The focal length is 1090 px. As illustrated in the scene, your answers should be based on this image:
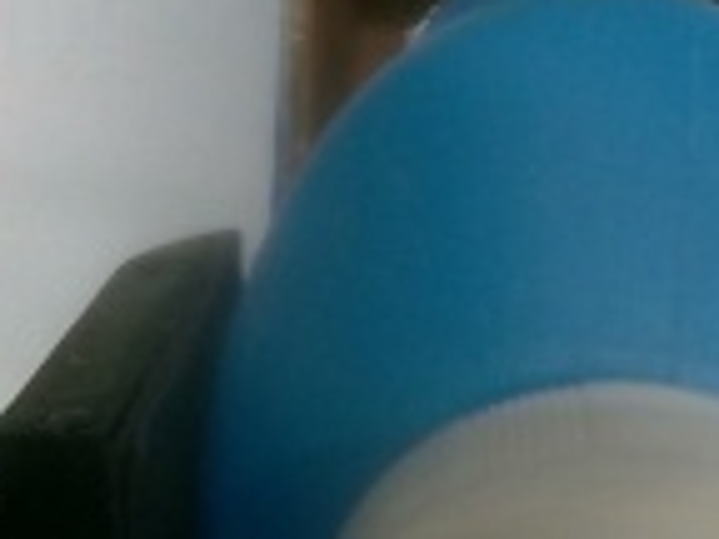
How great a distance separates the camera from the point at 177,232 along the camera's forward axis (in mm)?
398

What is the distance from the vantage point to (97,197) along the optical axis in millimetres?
399

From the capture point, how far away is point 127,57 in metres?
0.386

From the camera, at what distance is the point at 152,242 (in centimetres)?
40.0

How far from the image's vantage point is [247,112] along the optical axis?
0.386 m

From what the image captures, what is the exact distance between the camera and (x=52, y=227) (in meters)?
0.404

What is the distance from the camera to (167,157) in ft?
1.288

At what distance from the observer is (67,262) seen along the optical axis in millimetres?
406
